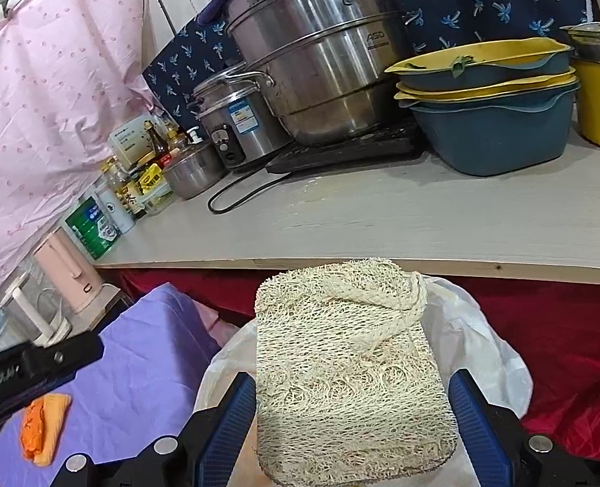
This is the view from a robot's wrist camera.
Please compute the straight-line distance between the spot at pixel (237, 400) and the spot at pixel (543, 137). In cm, please. Digits only.
Answer: 38.0
The spot at pixel (408, 219) to the spot at pixel (312, 322), how far, in cm? Digits only.
Answer: 23.2
Which sits in front relative to the camera, the spot at pixel (133, 159) or the spot at pixel (423, 144)?
Answer: spot at pixel (423, 144)
What is the distance between the spot at pixel (423, 144) and the spot at pixel (133, 159), measured point to point, in cm? Digits only.
Answer: 110.9
Depth to the spot at pixel (408, 219), please. In cm, please. Digits only.
Answer: 33.1
Judge whether the spot at pixel (312, 322) lies more than 10 cm away from the camera. Write 1 for yes and 0 for no.
Answer: 1
